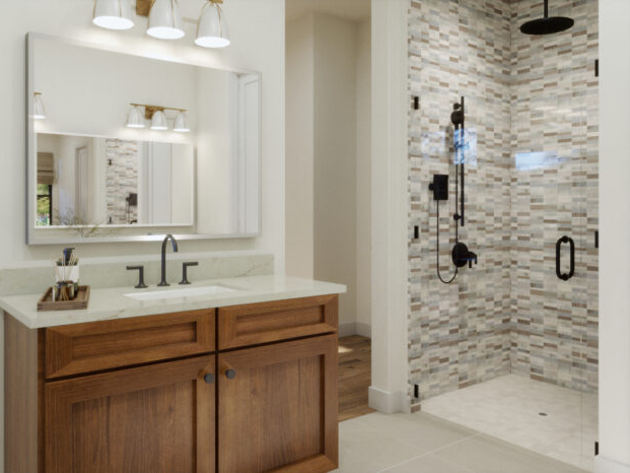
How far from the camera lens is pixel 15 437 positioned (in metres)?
1.97

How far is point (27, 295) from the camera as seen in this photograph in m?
2.15

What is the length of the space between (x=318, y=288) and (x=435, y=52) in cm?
197

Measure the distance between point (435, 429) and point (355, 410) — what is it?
522 mm

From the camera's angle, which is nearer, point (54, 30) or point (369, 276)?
point (54, 30)

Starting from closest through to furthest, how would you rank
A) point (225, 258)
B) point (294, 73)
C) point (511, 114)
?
point (225, 258) → point (511, 114) → point (294, 73)

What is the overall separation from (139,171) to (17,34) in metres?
0.75

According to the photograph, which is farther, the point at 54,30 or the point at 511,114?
the point at 511,114

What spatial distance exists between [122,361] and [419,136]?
91.5 inches

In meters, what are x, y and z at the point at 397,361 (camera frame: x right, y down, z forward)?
(0.51, 0.78, 3.33)

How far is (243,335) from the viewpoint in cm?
217

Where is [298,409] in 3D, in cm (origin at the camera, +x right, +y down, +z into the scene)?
(-7, 77, 235)

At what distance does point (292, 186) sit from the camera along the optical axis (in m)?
5.18

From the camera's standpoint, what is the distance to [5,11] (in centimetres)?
212

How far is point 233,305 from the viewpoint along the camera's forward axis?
6.98 ft

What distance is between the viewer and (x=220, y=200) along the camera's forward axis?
2742 mm

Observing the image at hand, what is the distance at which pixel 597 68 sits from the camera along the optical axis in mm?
2827

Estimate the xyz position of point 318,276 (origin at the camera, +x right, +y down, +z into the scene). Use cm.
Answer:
(3, 38, 501)

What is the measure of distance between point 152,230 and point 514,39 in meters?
3.13

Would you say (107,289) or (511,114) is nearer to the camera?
(107,289)

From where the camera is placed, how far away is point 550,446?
9.54ft

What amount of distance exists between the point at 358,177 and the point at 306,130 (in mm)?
727

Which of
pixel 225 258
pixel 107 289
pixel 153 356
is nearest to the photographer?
pixel 153 356
